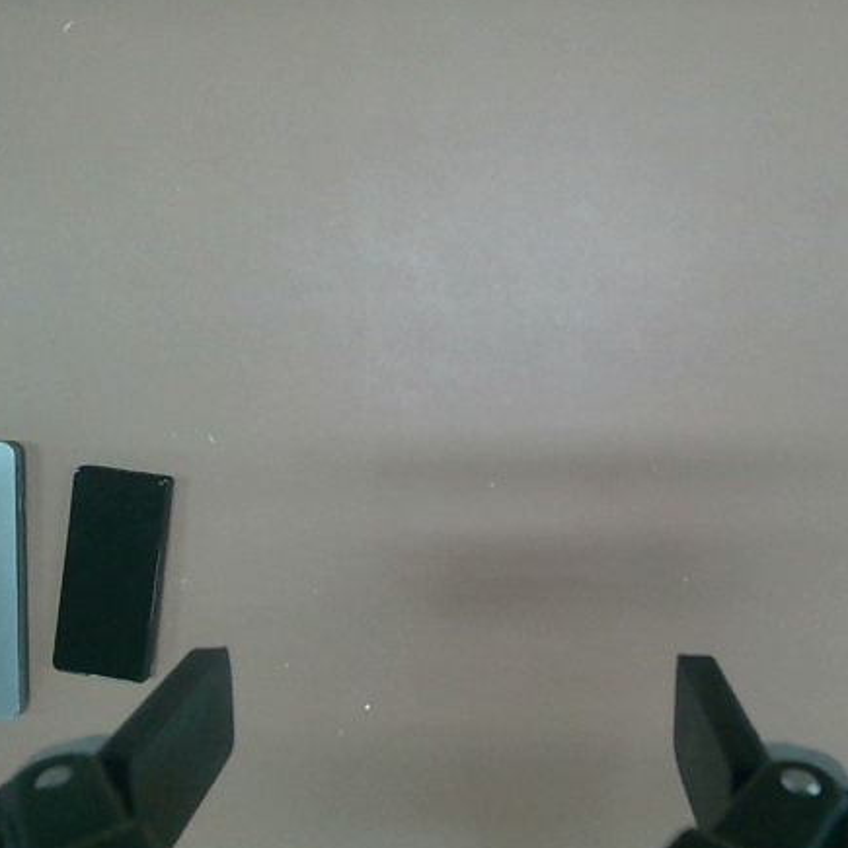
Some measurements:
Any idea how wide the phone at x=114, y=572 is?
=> About 7.4 centimetres
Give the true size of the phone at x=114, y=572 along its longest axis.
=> About 15.8 centimetres
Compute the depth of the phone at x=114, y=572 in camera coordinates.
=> About 55.8 centimetres
